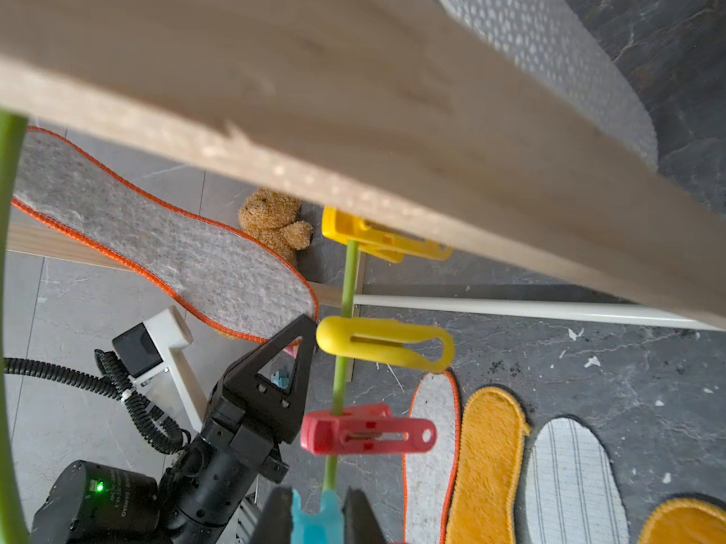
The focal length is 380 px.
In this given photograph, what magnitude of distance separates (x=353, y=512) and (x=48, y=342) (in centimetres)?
76.1

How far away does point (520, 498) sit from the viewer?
33.8 centimetres

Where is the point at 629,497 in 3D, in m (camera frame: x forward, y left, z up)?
(0.283, -0.187, -0.151)

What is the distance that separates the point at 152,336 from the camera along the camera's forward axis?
25.3 cm

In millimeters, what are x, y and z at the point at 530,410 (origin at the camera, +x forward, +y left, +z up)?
(348, -146, -116)

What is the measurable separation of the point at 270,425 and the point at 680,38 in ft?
1.32

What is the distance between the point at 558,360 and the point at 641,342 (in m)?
0.06

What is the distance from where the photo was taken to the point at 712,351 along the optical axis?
0.27 meters

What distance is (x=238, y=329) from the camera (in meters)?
0.28

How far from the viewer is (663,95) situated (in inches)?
12.41

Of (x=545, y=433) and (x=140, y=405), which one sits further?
(x=545, y=433)

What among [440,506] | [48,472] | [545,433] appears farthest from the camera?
[48,472]

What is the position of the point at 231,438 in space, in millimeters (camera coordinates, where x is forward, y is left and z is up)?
(241, 90, -105)

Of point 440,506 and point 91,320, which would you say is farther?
point 91,320

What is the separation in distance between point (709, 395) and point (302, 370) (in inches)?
10.63

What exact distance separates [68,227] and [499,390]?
14.76 inches

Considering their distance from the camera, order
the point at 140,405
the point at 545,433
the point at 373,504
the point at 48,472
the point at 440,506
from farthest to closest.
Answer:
the point at 48,472 > the point at 373,504 > the point at 440,506 > the point at 545,433 > the point at 140,405

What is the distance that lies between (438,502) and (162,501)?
273 mm

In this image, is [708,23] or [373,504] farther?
[373,504]

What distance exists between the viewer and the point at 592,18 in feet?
1.21

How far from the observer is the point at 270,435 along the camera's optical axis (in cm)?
26.0

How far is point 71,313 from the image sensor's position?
0.62 meters

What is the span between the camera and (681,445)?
269mm
